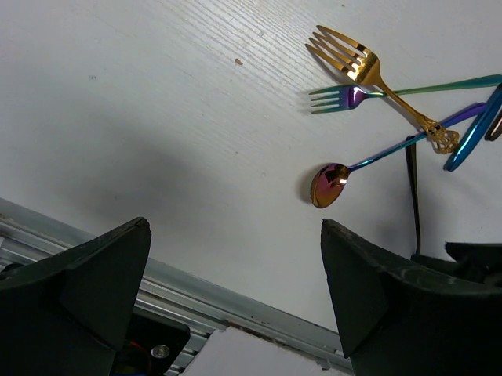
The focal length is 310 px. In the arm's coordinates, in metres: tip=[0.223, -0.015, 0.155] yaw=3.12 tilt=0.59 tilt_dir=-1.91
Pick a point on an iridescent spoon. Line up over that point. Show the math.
Iridescent spoon: pixel (329, 184)
Going straight down, the gripper lands at: (207, 158)
Gap right in the picture ≈ 0.114 m
Gap up in the picture ≈ -0.026 m
Picture right, in the arm's axes = (cos(yaw), sin(yaw)) = (cos(3.12), sin(3.12)) = (-1.000, 0.022)
Picture up, in the arm's axes = (-sin(yaw), cos(yaw)) = (-0.022, -1.000)
Move = gap right × picture right + gap up × picture up = 0.114 × (-1.000, 0.022) + (-0.026) × (-0.022, -1.000) = (-0.113, 0.029) m
New position = tip + move = (0.223, -0.015) + (-0.113, 0.029) = (0.110, 0.014) m
Distance to move = √((-0.113)² + 0.029²) = 0.117 m
Lined up to begin with (within 0.02 m)? 0.117 ≥ 0.02, so no
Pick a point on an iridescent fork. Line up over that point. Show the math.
Iridescent fork: pixel (345, 96)
Going straight down, the gripper lands at: (207, 158)
Gap right in the picture ≈ 0.129 m
Gap up in the picture ≈ 0.055 m
Picture right, in the arm's axes = (cos(yaw), sin(yaw)) = (cos(3.12), sin(3.12)) = (-1.000, 0.022)
Picture up, in the arm's axes = (-sin(yaw), cos(yaw)) = (-0.022, -1.000)
Move = gap right × picture right + gap up × picture up = 0.129 × (-1.000, 0.022) + 0.055 × (-0.022, -1.000) = (-0.130, -0.052) m
New position = tip + move = (0.223, -0.015) + (-0.130, -0.052) = (0.093, -0.067) m
Distance to move = √((-0.130)² + (-0.052)²) = 0.140 m
Lined up to begin with (within 0.02 m)? 0.140 ≥ 0.02, so no
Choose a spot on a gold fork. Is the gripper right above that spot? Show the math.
Gold fork: pixel (369, 66)
Going straight down, the gripper lands at: (207, 158)
Gap right in the picture ≈ 0.140 m
Gap up in the picture ≈ 0.080 m
Picture right, in the arm's axes = (cos(yaw), sin(yaw)) = (cos(3.12), sin(3.12)) = (-1.000, 0.022)
Picture up, in the arm's axes = (-sin(yaw), cos(yaw)) = (-0.022, -1.000)
Move = gap right × picture right + gap up × picture up = 0.140 × (-1.000, 0.022) + 0.080 × (-0.022, -1.000) = (-0.142, -0.077) m
New position = tip + move = (0.223, -0.015) + (-0.142, -0.077) = (0.081, -0.092) m
Distance to move = √((-0.142)² + (-0.077)²) = 0.162 m
Lined up (within 0.02 m)? 0.162 ≥ 0.02, so no
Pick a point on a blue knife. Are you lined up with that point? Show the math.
Blue knife: pixel (471, 133)
Going straight down, the gripper lands at: (207, 158)
Gap right in the picture ≈ 0.278 m
Gap up in the picture ≈ 0.017 m
Picture right, in the arm's axes = (cos(yaw), sin(yaw)) = (cos(3.12), sin(3.12)) = (-1.000, 0.022)
Picture up, in the arm's axes = (-sin(yaw), cos(yaw)) = (-0.022, -1.000)
Move = gap right × picture right + gap up × picture up = 0.278 × (-1.000, 0.022) + 0.017 × (-0.022, -1.000) = (-0.278, -0.011) m
New position = tip + move = (0.223, -0.015) + (-0.278, -0.011) = (-0.055, -0.026) m
Distance to move = √((-0.278)² + (-0.011)²) = 0.278 m
Lined up (within 0.02 m)? 0.278 ≥ 0.02, so no
